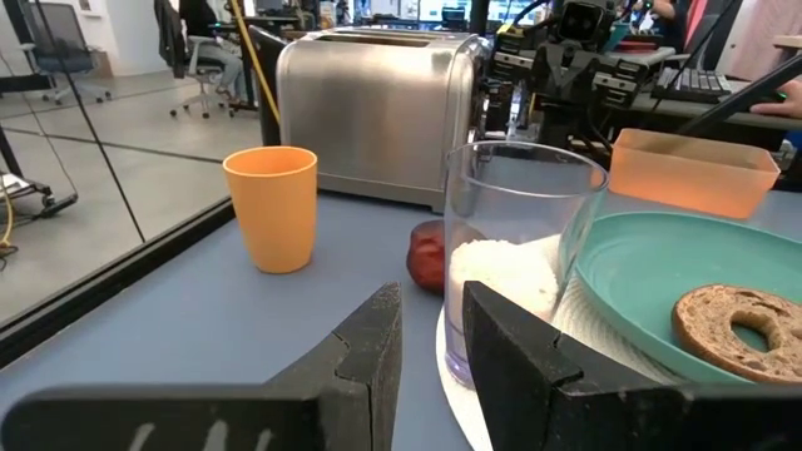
If this photo is mirrored horizontally, which side of the brown bagel will the orange cup be on, left or right?
A. right
B. left
A

Which way should the orange cup slide to reach the nearer side edge of the photo, right or left?
A. left
B. right
A

Hooking the brown bagel and towing it rightward across the picture would take it which way, toward the centre or away from the centre?
A. away from the centre
B. toward the centre
A

